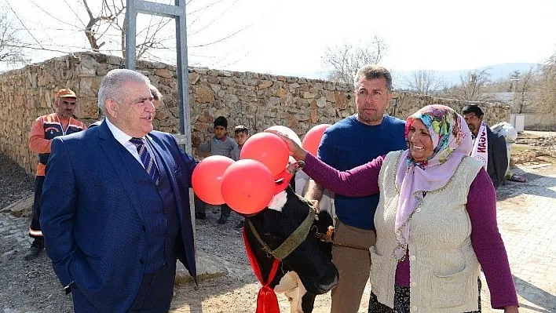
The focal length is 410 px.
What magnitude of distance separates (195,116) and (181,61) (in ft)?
9.34

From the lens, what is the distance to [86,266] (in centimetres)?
182

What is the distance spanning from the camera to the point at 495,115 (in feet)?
47.1

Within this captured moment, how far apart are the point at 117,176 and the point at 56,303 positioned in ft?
7.93

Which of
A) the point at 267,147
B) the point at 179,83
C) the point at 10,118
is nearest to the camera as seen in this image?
the point at 267,147

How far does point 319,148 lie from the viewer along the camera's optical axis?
2.59 meters

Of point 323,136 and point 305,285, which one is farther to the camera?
point 323,136

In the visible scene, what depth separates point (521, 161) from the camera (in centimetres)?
1375

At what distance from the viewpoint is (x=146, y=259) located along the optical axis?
1877 millimetres

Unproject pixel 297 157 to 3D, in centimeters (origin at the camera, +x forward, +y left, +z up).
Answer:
(227, -11, 0)

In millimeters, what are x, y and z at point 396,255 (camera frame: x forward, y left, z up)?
(1925, -556, -465)

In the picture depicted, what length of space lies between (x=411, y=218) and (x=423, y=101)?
10.1m

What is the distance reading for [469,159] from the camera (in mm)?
1858

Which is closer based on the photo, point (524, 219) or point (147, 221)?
point (147, 221)

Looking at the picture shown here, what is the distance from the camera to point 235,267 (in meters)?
4.55

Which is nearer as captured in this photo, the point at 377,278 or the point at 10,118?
the point at 377,278

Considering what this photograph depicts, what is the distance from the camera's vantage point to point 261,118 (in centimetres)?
744

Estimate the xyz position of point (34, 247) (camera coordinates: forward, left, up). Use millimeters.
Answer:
(4406, 2624, -980)

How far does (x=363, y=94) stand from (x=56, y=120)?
3.58 meters

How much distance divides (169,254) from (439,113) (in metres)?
1.46

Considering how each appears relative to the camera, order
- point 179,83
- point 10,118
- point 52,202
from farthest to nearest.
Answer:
point 10,118
point 179,83
point 52,202

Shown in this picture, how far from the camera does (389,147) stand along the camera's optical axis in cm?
245

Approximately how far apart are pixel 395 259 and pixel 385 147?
0.75 meters
